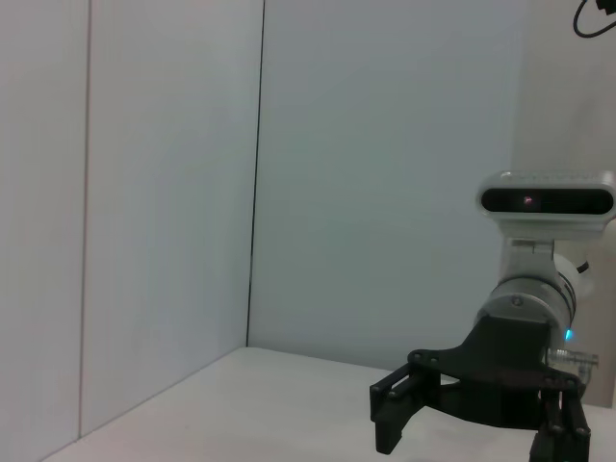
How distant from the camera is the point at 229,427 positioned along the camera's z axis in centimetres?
65.6

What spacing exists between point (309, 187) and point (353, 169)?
7.5cm

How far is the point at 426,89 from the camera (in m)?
0.872

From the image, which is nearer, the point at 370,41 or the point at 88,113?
the point at 88,113

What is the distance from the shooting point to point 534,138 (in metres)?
1.834

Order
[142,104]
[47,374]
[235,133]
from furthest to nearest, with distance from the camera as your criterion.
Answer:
[235,133] → [142,104] → [47,374]

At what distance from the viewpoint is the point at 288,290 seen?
948 mm

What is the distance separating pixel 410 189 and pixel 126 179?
436 mm

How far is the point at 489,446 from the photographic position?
0.657 m

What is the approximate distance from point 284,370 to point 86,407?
32.6 cm

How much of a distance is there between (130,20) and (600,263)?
1523mm

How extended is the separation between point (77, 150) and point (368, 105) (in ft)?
1.556

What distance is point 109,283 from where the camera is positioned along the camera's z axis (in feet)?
2.022

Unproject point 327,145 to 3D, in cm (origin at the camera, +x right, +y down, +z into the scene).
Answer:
(4.0, -13.7, 91.0)

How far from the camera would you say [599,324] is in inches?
66.85

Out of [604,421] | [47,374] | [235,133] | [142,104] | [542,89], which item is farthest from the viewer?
[542,89]

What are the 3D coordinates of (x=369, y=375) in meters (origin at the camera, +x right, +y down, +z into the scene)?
(0.099, 0.208, 0.862)

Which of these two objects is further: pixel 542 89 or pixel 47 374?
pixel 542 89

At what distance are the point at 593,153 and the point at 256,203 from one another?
1299 mm

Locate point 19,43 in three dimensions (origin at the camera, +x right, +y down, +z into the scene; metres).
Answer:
(-0.228, -0.154, 0.478)

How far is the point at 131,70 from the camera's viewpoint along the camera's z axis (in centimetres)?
61.6

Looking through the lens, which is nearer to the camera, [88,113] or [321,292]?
[88,113]

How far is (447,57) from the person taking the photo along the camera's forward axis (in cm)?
86.3
